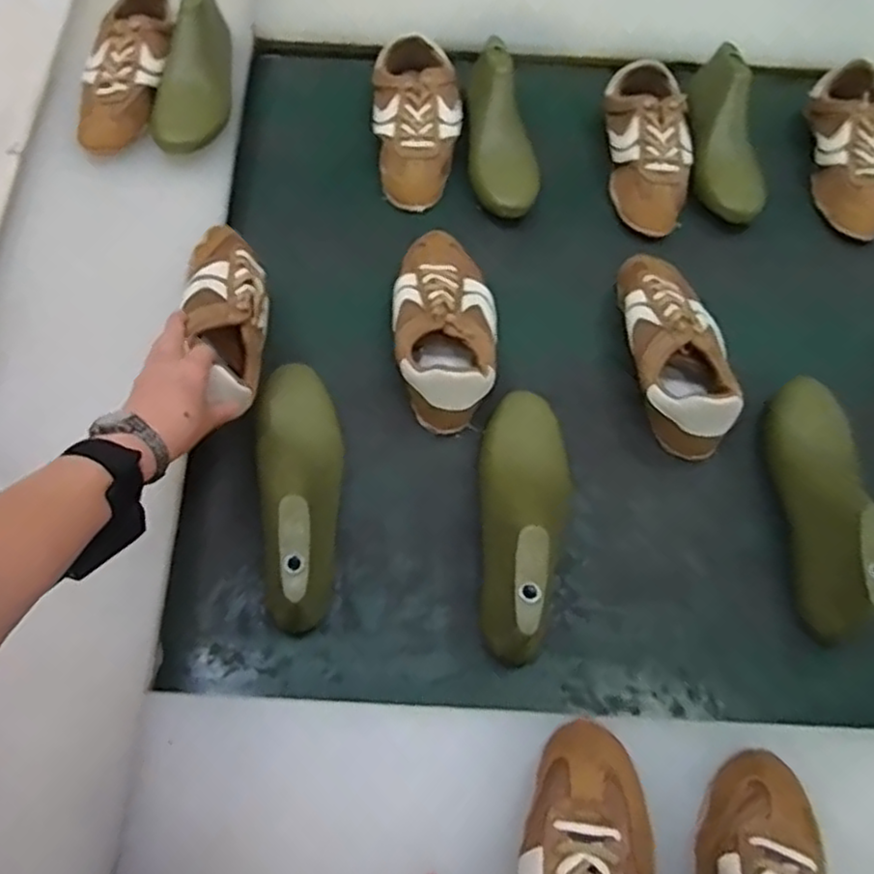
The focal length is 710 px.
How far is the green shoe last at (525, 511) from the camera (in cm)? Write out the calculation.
Opposite edges: (523, 389), (526, 663)
Physical size ≈ 24.3 cm
Size in pixels = sqrt((526 - 523)^2 + (663 - 389)^2) = 274 px
Distance = focal length * physical size / size in pixels = 710 * 24.3 / 274 = 63.0 cm
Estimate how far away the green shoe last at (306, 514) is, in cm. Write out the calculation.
Opposite edges: (299, 362), (299, 634)
Physical size ≈ 25.0 cm
Size in pixels = 634 - 362 = 272 px
Distance = focal length * physical size / size in pixels = 710 * 25.0 / 272 = 65.3 cm
